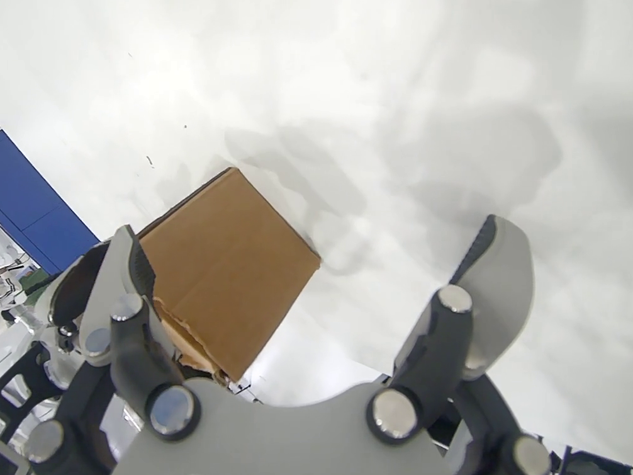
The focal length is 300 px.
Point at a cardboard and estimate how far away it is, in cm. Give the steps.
Position in the image: (229, 263)
Opposite edges: (163, 216), (273, 333)
Size in the image = √((273 - 163)² + (333 - 216)²) = 161 px
Real size ≈ 8.0 cm
Distance = focal length · real size / size in the image = 300 · 8.0 / 161 = 14.9 cm
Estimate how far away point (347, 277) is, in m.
0.177
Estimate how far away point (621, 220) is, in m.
0.082
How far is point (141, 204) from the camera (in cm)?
30.5
